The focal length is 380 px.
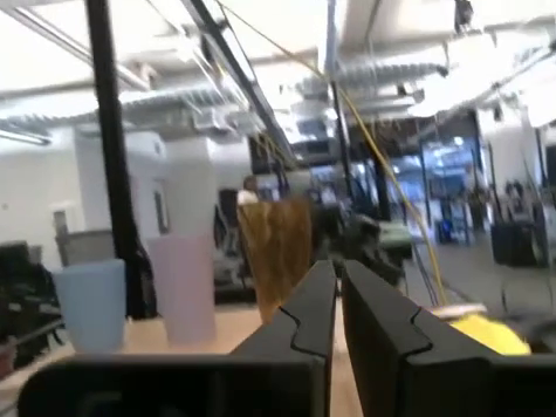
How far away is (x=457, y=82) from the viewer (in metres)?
4.475

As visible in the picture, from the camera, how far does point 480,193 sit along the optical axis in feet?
15.059

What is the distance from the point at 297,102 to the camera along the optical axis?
4779mm

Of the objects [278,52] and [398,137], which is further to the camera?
[398,137]

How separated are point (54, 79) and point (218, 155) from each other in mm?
1900

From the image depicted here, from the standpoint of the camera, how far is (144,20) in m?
3.457

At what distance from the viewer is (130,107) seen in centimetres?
461.2

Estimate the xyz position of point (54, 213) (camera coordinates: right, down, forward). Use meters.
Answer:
(-2.551, 0.062, 4.549)

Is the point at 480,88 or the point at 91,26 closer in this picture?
the point at 91,26

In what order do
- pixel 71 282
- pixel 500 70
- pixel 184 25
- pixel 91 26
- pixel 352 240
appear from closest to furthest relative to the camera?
pixel 71 282, pixel 352 240, pixel 91 26, pixel 184 25, pixel 500 70

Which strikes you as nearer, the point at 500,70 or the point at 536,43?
the point at 536,43

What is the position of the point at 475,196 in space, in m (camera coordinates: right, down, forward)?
(2.493, -0.153, 4.623)

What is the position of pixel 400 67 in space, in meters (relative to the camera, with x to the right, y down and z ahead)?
(1.413, -1.615, 4.274)

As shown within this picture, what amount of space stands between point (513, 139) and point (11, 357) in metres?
5.142

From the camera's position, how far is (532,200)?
14.044 ft

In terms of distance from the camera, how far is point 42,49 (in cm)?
366.6

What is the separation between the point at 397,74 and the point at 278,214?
4.486 m

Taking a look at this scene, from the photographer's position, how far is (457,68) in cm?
427.2

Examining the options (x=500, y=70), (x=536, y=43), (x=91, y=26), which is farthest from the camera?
(x=500, y=70)

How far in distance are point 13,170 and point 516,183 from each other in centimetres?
585.8

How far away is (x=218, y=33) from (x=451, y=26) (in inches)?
106.39

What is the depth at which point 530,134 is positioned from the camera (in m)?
4.284

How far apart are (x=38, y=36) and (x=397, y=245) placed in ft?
12.160
